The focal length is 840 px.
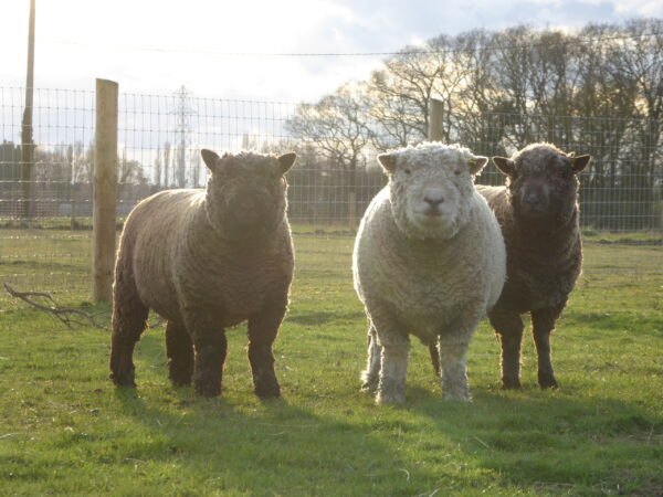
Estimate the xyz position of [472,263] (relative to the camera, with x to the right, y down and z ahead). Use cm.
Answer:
(100, 11, 597)

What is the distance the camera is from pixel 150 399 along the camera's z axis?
6203mm

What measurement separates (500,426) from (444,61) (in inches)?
1367

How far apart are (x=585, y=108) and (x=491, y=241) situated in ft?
106

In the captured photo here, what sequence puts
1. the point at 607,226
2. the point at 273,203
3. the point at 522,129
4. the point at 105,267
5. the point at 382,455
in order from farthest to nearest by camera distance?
the point at 522,129, the point at 607,226, the point at 105,267, the point at 273,203, the point at 382,455

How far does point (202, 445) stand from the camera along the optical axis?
188 inches

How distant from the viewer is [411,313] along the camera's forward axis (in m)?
5.98

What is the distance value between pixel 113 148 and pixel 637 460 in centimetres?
820

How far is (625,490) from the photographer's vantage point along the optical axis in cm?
404

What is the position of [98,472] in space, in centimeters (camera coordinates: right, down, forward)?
(-117, 113, 425)

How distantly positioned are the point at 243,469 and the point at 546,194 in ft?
10.6

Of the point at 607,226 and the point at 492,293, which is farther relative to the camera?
the point at 607,226

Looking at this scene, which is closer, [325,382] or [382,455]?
[382,455]

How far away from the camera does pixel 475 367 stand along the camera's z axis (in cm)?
774

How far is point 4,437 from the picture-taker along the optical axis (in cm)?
491

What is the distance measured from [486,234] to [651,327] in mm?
4727

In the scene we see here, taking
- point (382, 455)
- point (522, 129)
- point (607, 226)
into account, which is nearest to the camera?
point (382, 455)

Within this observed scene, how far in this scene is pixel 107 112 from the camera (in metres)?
11.0

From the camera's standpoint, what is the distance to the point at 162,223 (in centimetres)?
664

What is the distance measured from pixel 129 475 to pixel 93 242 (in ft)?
23.0

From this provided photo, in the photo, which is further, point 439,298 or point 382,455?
point 439,298

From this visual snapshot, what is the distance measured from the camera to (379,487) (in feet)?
13.2

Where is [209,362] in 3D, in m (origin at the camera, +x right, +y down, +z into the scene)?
(-0.88, 0.83, 6.09)
